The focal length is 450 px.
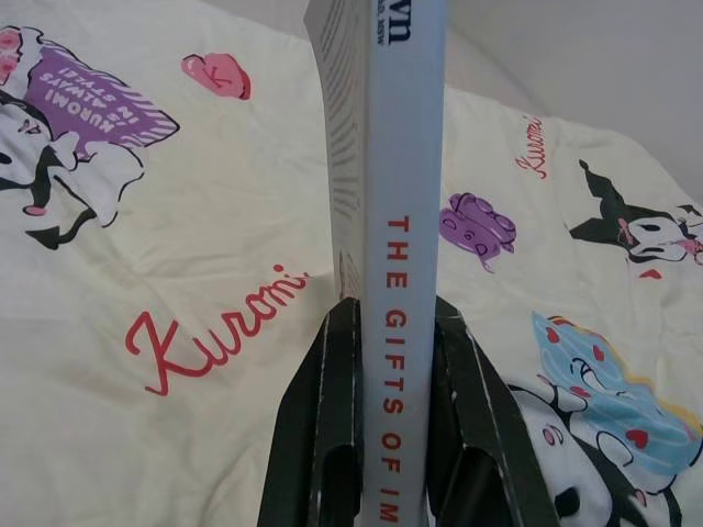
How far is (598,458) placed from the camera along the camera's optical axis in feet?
0.97

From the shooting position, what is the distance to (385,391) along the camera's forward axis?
0.252 feet

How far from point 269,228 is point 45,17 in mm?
292

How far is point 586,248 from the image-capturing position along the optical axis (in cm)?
50.9

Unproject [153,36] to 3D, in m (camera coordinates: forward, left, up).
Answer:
(0.428, 0.197, 0.231)

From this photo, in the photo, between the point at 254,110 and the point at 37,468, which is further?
the point at 254,110

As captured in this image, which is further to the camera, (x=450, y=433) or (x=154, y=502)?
(x=154, y=502)

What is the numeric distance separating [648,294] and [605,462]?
0.837ft

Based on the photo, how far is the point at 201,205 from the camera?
12.49 inches

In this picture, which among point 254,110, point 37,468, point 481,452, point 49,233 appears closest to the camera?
point 481,452

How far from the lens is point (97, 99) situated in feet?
1.12

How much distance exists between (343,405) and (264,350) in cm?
20.0

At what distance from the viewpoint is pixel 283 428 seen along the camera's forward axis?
68mm

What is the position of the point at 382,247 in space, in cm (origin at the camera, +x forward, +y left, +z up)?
(7.3, -0.4, 0.4)

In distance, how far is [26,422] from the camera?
186mm

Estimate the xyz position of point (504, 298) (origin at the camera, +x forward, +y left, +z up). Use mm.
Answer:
(391, -128, -20)

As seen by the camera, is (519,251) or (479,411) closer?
(479,411)

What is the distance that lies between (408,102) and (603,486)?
0.993ft

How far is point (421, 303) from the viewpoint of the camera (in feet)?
0.24

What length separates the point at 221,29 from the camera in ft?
1.59

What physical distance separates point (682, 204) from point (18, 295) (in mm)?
775

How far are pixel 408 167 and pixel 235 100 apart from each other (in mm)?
401

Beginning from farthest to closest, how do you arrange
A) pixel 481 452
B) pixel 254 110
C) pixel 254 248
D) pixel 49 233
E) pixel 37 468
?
pixel 254 110, pixel 254 248, pixel 49 233, pixel 37 468, pixel 481 452
